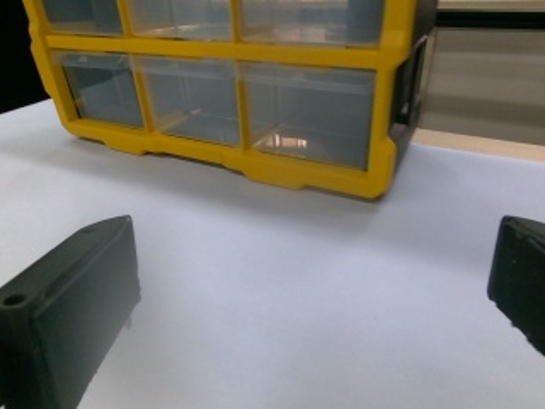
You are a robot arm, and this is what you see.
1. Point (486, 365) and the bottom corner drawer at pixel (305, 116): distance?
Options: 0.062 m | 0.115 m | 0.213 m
0.213 m
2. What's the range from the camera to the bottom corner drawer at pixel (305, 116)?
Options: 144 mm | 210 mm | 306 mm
306 mm
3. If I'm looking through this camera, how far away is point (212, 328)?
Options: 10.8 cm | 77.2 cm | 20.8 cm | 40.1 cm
20.8 cm
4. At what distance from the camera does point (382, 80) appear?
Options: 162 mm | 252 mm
252 mm
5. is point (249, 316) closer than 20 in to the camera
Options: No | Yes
Yes
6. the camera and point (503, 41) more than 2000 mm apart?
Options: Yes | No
No
